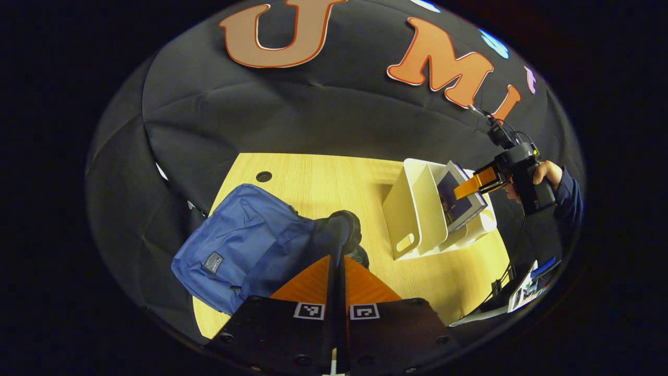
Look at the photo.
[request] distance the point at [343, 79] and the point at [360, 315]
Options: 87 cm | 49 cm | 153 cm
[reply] 49 cm
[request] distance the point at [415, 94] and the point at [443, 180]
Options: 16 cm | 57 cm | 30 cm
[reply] 30 cm
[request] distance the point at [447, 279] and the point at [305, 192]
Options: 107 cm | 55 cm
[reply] 55 cm
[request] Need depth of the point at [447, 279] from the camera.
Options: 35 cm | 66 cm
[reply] 35 cm
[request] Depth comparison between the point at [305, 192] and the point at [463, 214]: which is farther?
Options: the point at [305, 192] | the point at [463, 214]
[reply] the point at [305, 192]
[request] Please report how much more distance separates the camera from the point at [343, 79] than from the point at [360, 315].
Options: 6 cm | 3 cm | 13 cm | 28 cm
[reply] 28 cm
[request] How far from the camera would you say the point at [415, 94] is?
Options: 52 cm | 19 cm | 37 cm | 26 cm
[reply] 37 cm
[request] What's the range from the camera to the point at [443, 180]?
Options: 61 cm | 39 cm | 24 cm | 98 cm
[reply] 39 cm
